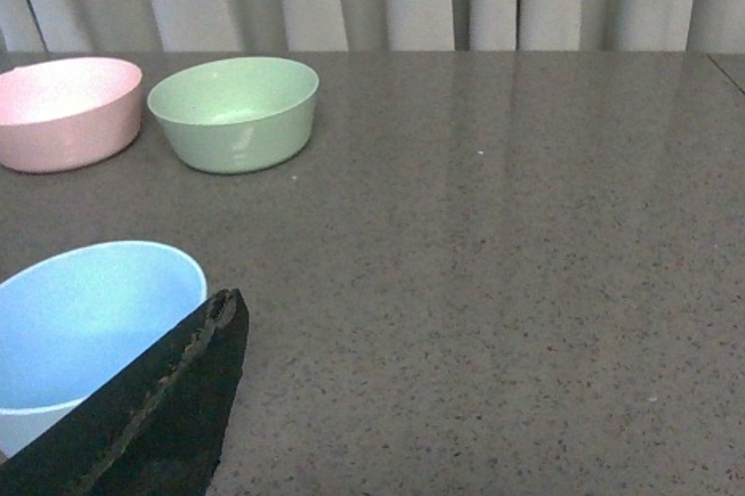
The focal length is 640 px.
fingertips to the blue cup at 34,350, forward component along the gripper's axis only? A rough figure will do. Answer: 0.09 metres
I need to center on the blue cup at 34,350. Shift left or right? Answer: left
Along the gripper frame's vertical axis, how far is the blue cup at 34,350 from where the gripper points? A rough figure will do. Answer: down by 0.11 metres
